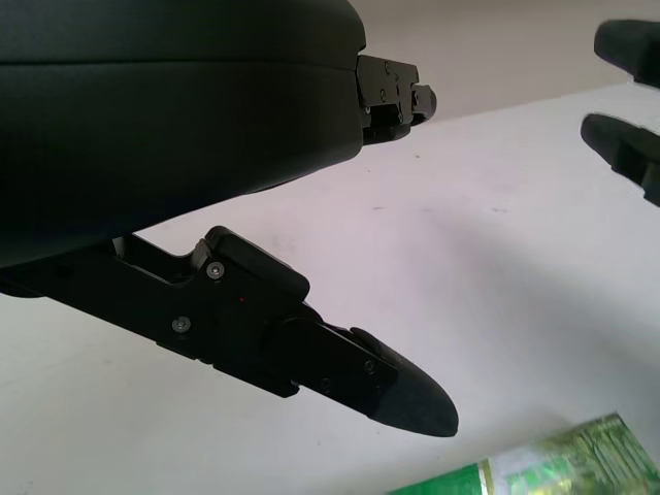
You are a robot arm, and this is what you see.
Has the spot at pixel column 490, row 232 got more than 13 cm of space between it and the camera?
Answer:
Yes.
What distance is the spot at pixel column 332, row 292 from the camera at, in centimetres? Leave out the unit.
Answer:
29.1
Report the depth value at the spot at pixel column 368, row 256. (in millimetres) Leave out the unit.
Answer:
311
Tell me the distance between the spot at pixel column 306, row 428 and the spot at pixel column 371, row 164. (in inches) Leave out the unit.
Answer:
9.9
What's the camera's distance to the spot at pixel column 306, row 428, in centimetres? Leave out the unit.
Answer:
22.6
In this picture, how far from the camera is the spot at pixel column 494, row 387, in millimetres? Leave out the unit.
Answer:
229
